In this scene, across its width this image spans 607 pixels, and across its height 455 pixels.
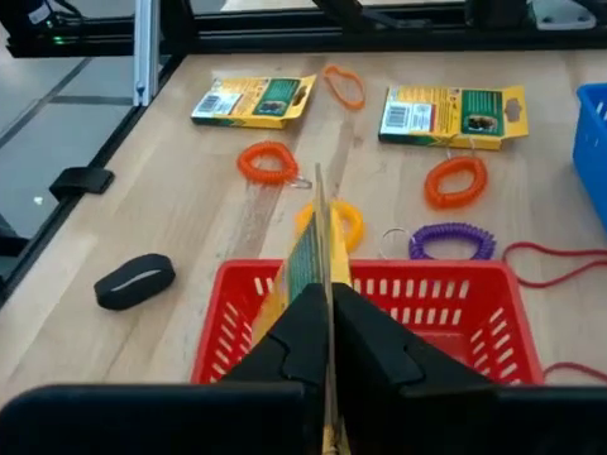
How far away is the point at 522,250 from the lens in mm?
279

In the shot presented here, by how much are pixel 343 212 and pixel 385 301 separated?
0.332 ft

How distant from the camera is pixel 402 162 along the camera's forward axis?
1.133ft

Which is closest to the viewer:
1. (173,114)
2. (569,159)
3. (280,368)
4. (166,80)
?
(280,368)

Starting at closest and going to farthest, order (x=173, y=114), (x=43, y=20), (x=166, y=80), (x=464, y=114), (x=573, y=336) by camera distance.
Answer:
1. (x=573, y=336)
2. (x=464, y=114)
3. (x=173, y=114)
4. (x=166, y=80)
5. (x=43, y=20)

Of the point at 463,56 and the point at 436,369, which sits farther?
the point at 463,56

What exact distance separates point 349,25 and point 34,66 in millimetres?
2704

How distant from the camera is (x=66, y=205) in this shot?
1.180ft

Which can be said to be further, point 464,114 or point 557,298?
point 464,114

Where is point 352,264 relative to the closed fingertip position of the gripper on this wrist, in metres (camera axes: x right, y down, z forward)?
(0.020, 0.001, 0.110)

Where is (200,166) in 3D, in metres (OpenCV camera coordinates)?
(-0.095, -0.056, 0.373)

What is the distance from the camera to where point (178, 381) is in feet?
0.805

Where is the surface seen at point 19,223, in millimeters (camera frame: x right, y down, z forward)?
(-1106, -17, 1528)

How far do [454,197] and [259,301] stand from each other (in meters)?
0.166

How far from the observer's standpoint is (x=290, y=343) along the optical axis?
0.070 m

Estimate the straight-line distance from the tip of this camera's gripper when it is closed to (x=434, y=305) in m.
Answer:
0.139

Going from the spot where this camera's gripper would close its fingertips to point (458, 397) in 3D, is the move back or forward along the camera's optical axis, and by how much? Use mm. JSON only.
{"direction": "back", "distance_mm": 68}

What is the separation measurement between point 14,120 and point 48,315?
226.2 cm

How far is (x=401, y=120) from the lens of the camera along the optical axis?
1.190 ft

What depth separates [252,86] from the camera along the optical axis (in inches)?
16.94

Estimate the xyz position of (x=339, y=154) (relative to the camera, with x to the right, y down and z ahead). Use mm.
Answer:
(31, -64, 361)

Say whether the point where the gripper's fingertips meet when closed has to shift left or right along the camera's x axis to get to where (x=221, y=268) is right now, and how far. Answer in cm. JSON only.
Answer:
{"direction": "left", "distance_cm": 5.1}

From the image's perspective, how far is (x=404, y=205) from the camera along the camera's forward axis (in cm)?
31.6

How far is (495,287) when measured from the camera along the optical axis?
213 mm

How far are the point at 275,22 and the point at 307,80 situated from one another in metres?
0.138

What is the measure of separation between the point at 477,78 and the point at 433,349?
1.329 ft

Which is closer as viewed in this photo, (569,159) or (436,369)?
(436,369)
